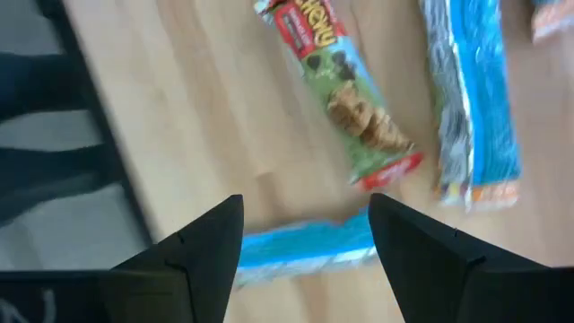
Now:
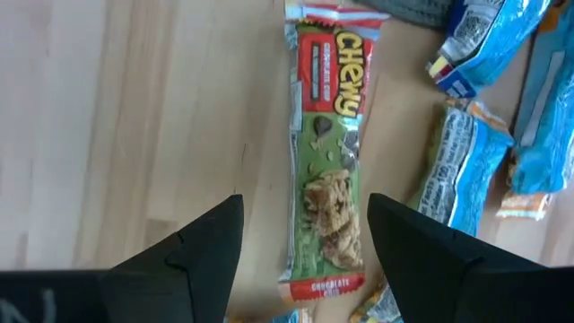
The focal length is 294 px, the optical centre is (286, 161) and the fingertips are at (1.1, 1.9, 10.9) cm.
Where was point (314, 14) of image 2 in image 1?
out of view
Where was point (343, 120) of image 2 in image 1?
[327, 49]
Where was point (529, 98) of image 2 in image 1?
out of view
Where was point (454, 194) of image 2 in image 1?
[451, 46]
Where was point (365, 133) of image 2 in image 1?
[363, 42]
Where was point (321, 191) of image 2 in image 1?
[338, 105]
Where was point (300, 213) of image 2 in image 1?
[334, 123]
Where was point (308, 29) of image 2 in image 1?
[276, 8]
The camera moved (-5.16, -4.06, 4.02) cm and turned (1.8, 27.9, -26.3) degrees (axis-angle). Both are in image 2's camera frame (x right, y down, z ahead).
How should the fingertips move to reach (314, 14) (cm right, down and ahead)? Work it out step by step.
In image 1: out of view, so can't triangulate
Depth: about 11.0 cm
Right of the camera = (x - centre x) * depth / focal length = (314 - 286) * 11.0 / 294 = 1.0 cm
Down from the camera = (y - centre y) * depth / focal length = (14 - 161) * 11.0 / 294 = -5.5 cm
Offset = (right, down, depth) - fingertips = (1.0, -5.5, 11.0) - (1.1, 1.9, 10.9) = (-0.1, -7.4, 0.1) cm
Would the fingertips close on that exact spot? no
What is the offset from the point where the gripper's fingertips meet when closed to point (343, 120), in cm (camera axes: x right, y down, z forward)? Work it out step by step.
In image 1: (327, 49)
Lens distortion: small
Corrected for the turn = (327, 49) rotated by (-1.8, -27.9, 26.3) degrees = (230, 55)
Disparity in x = 230 - 343 = -113 px
Pixels from centre = 230 - 286 = -56 px
Depth = (focal length * move right - pixels from centre * move ahead) / disparity = (294 * (-5.16) - (-56) * 4.02) / (-113) = (-1517.04 - (-225.12)) / (-113) = -1291.92 / (-113) = 11.4 cm
Right of the camera = (x - centre x) * depth / focal length = (343 - 286) * 11.4 / 294 = 2.2 cm
Down from the camera = (y - centre y) * depth / focal length = (120 - 161) * 11.4 / 294 = -1.6 cm
Offset = (right, down, depth) - fingertips = (2.2, -1.6, 11.4) - (1.1, 1.9, 10.9) = (1.1, -3.5, 0.5) cm
Would the fingertips close on that exact spot? no
